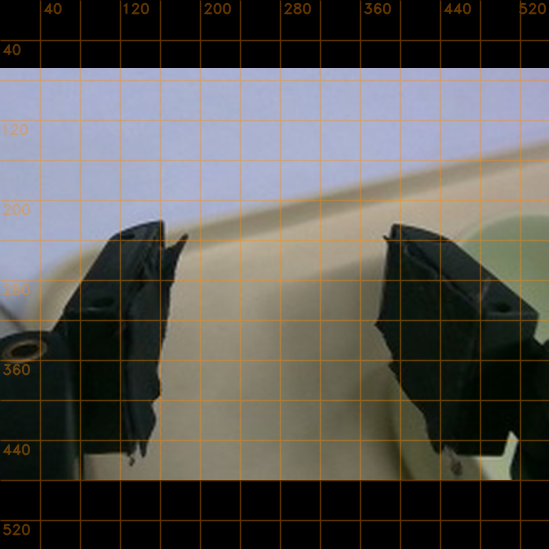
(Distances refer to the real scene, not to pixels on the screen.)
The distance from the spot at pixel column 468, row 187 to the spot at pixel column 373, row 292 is 4 inches.
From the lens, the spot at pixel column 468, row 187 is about 11 inches away.
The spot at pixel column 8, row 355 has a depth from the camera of 3 inches.
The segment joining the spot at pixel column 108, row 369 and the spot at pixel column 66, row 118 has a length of 7 inches.
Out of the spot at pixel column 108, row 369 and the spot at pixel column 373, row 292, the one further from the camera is the spot at pixel column 373, row 292.
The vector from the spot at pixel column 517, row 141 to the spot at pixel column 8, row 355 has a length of 13 inches.
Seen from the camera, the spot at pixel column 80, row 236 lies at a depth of 8 inches.
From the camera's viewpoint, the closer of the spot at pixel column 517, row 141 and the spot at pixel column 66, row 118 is the spot at pixel column 66, row 118.
